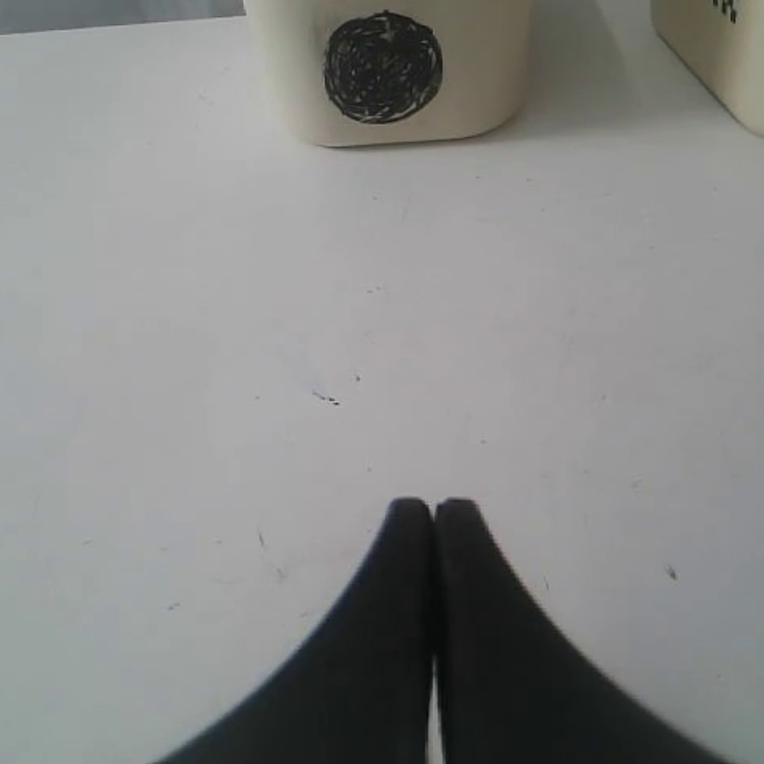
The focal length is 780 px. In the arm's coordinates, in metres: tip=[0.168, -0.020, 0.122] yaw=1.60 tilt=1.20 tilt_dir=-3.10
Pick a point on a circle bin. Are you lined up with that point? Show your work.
Circle bin: pixel (363, 72)
Where the gripper would land if it went straight down: below the image
Offset right in the image ~ -0.036 m
Offset up in the image ~ 0.360 m
Image right, in the arm's axes = (cos(yaw), sin(yaw)) = (cos(1.60), sin(1.60)) = (-0.029, 1.000)
Image up, in the arm's axes = (-sin(yaw), cos(yaw)) = (-1.000, -0.029)
Move = offset right * image right + offset up * image up = -0.036 * (-0.029, 1.000) + 0.360 * (-1.000, -0.029) = (-0.359, -0.046) m
New position = tip + move = (0.168, -0.020) + (-0.359, -0.046) = (-0.191, -0.066) m
Distance to move = sqrt((-0.359)**2 + (-0.046)**2) = 0.362 m
Lined up (within 0.02 m)? 0.362 >= 0.02, so no
